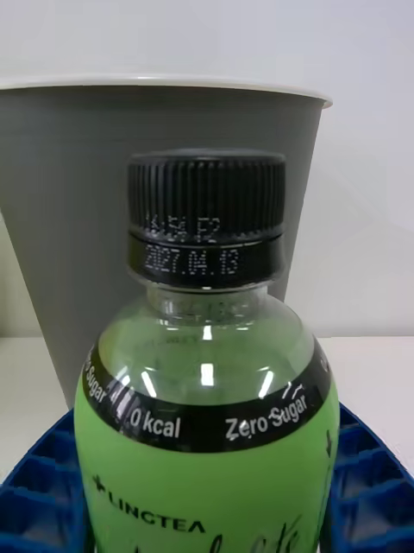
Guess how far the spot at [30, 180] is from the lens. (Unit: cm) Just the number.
14.1
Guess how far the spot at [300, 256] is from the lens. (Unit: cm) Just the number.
35.4
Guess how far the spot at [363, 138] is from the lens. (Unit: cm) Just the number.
30.6
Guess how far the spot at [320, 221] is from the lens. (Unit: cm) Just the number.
33.9
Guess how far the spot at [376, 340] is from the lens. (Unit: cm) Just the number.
38.0
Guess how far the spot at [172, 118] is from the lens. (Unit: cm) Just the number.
12.0
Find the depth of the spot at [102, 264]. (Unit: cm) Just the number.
15.2
